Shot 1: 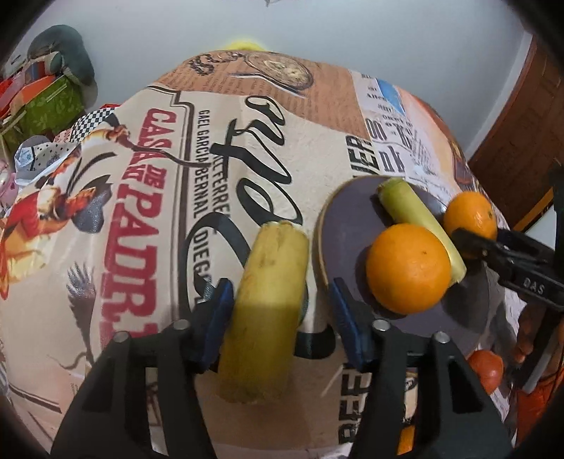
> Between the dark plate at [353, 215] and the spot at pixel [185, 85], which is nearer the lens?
That's the dark plate at [353, 215].
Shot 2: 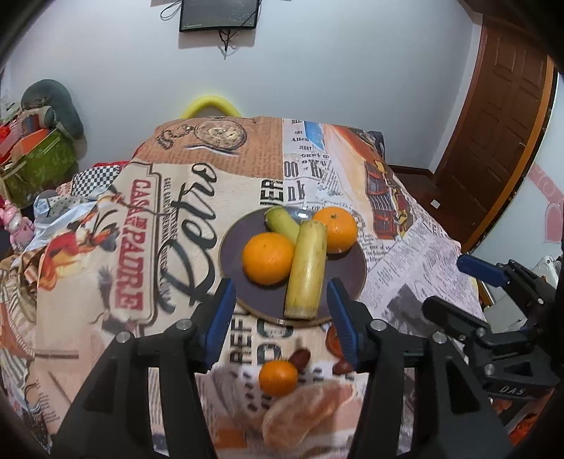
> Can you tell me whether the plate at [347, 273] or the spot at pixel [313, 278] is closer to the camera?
The spot at pixel [313, 278] is closer.
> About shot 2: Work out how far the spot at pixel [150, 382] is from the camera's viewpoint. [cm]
Roughly 14.5 centimeters from the viewpoint.
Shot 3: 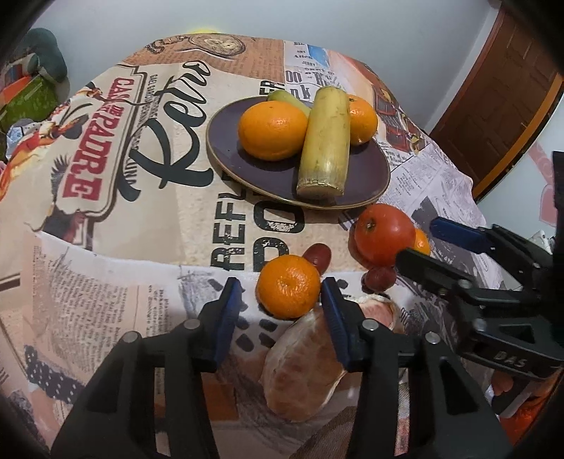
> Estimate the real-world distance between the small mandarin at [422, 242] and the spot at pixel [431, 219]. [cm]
Straight line: 8.5 centimeters.
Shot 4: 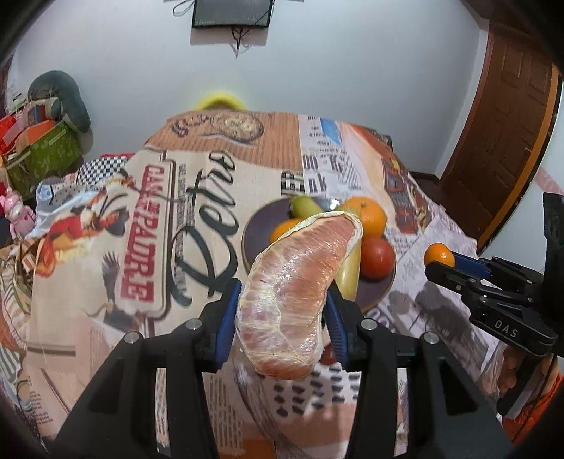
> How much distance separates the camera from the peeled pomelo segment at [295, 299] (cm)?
The peeled pomelo segment at [295, 299] sits about 9.8 centimeters away.
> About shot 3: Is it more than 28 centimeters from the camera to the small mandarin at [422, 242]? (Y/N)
N
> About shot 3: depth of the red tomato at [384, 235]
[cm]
Around 13.9 centimeters.
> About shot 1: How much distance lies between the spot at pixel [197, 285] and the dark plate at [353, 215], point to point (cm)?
Around 12.7 centimeters.
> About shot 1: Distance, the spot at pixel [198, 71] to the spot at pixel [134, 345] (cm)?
I get 34.2 centimeters.
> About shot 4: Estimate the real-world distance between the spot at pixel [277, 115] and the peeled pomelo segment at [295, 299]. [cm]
Roughly 57.6 centimeters.
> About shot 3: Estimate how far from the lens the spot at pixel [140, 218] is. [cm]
I'd say 13.9 centimeters.
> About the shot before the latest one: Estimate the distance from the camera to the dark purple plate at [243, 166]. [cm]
The camera is 17.0 centimeters from the dark purple plate at [243, 166].
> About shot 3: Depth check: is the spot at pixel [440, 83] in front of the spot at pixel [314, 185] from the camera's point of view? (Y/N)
N
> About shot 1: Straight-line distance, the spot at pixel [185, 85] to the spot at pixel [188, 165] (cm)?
15.5 centimeters or so.
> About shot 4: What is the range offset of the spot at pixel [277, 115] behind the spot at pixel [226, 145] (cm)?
16.7 centimeters, approximately.
